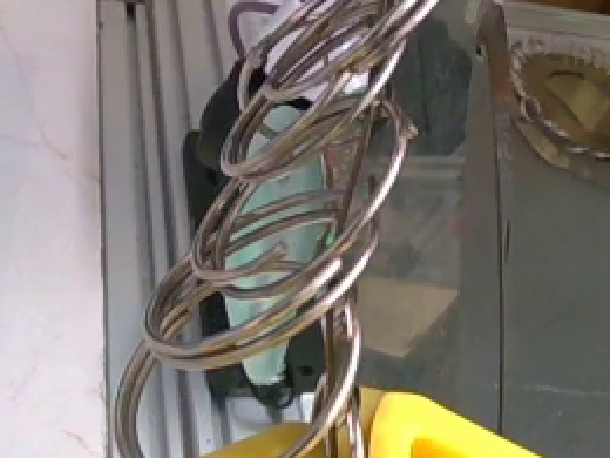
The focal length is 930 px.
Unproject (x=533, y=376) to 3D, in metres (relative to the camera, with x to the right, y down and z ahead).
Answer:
(0.144, 0.092, 0.589)

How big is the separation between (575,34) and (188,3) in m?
0.39

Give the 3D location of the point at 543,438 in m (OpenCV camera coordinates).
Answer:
(0.142, 0.123, 0.560)

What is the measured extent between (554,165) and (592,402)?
22.1cm

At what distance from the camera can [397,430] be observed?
8.7cm

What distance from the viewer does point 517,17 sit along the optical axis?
876mm

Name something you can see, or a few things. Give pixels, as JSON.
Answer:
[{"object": "silver rings", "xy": [289, 217]}]

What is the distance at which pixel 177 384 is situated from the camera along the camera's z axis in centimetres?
51.7

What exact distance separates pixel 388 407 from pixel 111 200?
0.51m

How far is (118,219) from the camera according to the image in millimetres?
578

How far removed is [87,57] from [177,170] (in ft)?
0.39

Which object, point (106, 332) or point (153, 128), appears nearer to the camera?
point (106, 332)

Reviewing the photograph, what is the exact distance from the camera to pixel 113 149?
0.61 m

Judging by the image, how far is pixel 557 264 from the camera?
665 mm

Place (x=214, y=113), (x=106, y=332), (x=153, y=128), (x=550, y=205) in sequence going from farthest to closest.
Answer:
(x=550, y=205), (x=153, y=128), (x=106, y=332), (x=214, y=113)

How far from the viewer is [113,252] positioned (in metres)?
0.56

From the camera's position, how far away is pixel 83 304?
0.53 meters

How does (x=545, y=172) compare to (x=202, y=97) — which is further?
(x=545, y=172)
